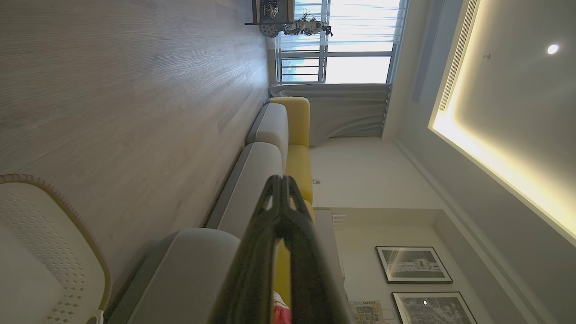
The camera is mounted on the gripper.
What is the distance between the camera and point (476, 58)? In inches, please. 106.5 inches
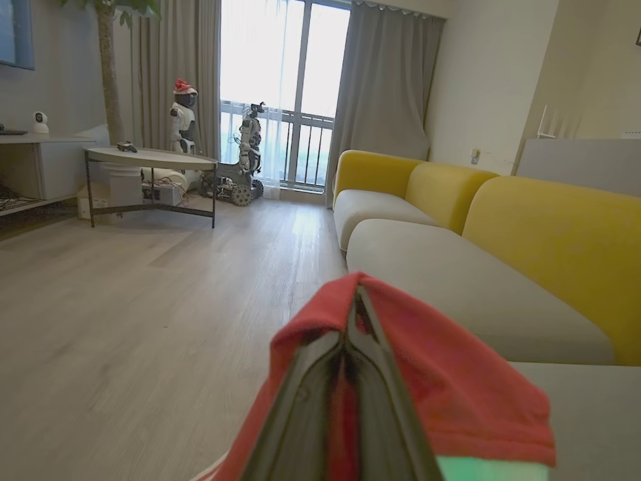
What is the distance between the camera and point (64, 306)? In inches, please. 50.0 inches
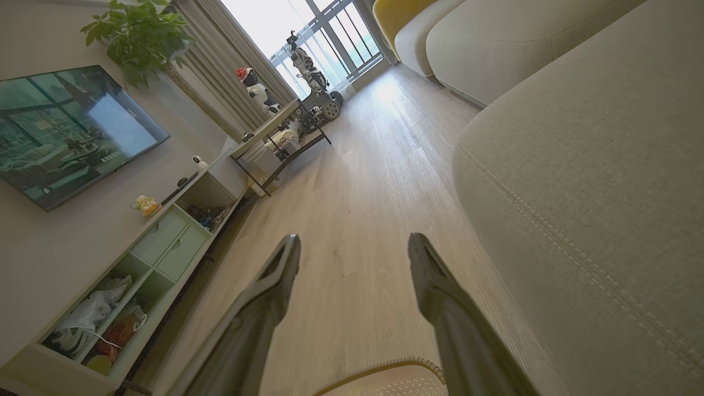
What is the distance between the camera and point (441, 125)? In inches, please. 53.7 inches
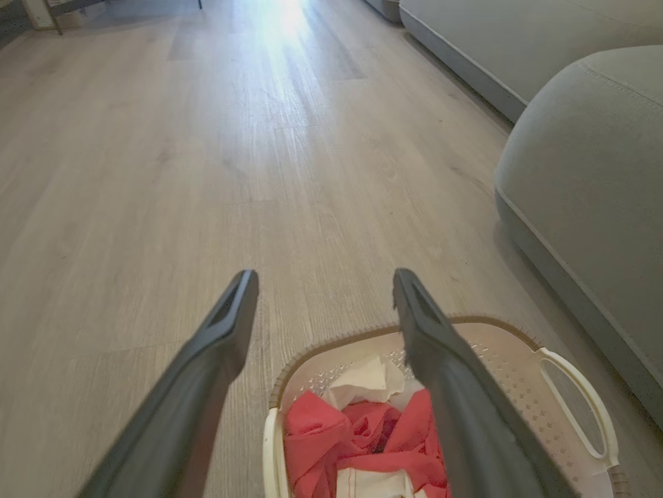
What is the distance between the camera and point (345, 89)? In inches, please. 45.2 inches
